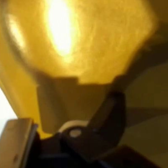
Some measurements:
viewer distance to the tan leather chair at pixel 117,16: 6 inches
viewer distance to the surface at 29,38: 7 inches
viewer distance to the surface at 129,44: 6 inches
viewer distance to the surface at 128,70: 6 inches
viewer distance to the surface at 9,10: 7 inches
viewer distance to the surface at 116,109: 6 inches
